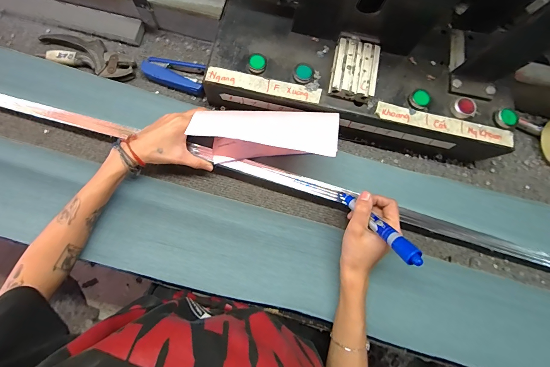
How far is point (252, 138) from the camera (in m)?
0.391
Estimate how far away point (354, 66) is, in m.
0.397
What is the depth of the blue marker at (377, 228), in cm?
36.6
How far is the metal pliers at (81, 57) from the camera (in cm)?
49.2
